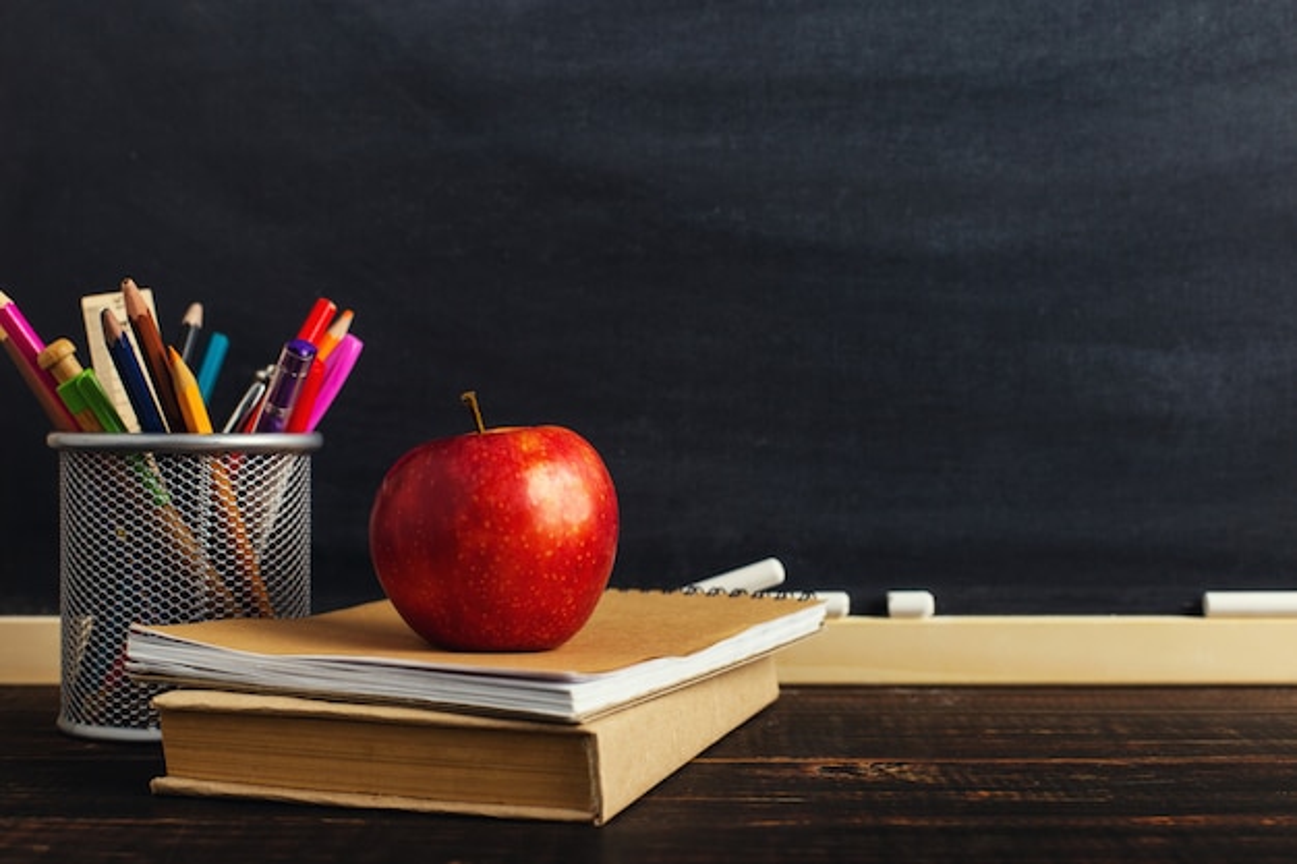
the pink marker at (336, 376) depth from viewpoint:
82.7 cm
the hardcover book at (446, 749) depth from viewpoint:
67.5 cm
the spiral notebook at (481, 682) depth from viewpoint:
66.5 cm
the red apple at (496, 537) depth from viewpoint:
71.6 cm
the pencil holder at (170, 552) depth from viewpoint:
77.6 cm
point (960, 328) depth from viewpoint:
91.2 cm
